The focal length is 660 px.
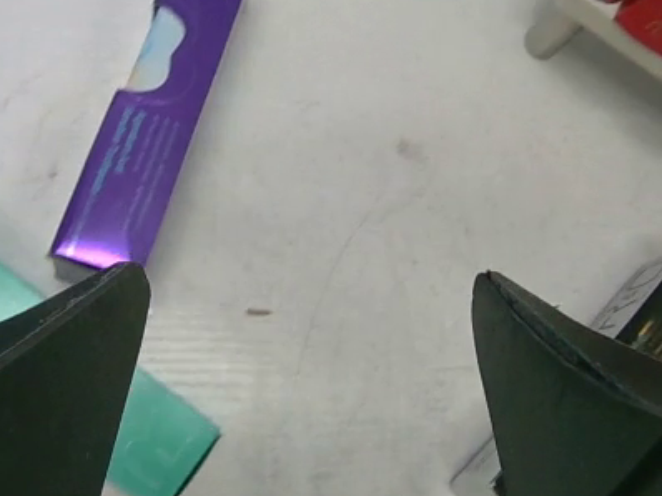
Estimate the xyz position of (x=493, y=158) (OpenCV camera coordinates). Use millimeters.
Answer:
(98, -54, 391)

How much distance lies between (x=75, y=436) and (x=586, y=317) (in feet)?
1.072

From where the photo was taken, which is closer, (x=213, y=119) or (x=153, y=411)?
(x=153, y=411)

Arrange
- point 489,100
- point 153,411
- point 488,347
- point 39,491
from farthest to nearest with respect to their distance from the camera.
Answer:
point 489,100, point 153,411, point 488,347, point 39,491

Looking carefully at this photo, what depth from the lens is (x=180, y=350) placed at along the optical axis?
12.48 inches

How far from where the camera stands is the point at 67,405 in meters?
0.108

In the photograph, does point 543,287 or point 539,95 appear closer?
point 543,287

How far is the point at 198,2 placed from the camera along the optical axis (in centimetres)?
31.5

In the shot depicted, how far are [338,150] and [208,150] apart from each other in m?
0.072

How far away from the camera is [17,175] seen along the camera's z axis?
31.9cm

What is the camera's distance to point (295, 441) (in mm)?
320

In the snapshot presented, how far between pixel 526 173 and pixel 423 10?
0.122m

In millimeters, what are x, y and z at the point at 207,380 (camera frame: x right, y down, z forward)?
(-59, 63, 317)

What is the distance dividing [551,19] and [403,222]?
0.164 metres

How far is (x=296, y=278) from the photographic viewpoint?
13.42 inches

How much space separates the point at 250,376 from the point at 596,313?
0.203 meters

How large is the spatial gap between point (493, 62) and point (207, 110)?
186mm

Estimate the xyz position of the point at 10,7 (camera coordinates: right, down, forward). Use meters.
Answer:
(-0.171, -0.128, 0.340)

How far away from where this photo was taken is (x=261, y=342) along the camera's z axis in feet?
1.077

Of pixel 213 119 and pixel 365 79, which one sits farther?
pixel 365 79

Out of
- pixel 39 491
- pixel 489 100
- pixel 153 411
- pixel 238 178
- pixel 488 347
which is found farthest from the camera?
pixel 489 100

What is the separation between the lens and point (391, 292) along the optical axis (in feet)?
1.157

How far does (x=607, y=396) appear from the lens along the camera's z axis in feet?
0.262
